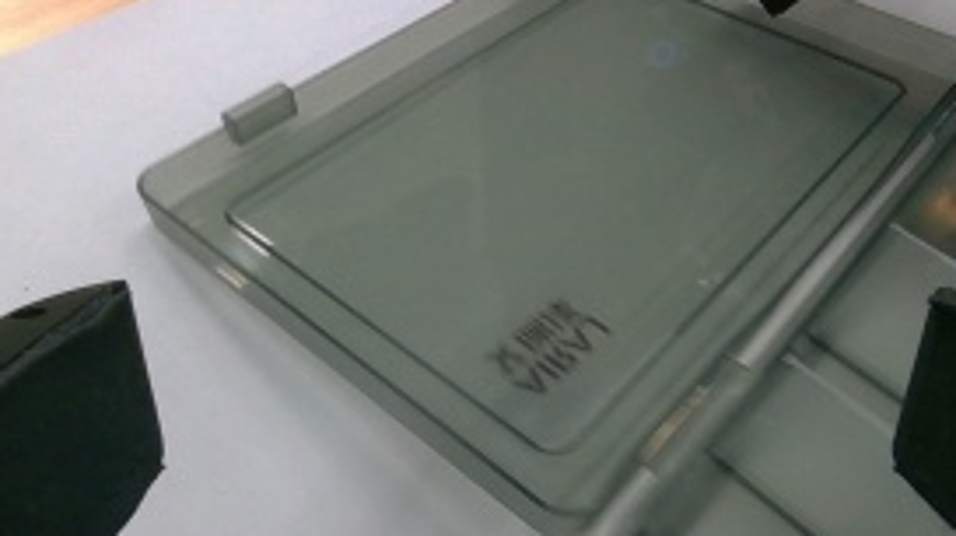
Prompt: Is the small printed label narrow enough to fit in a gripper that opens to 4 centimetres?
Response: Yes.

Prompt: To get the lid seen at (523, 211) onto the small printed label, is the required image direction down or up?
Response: down

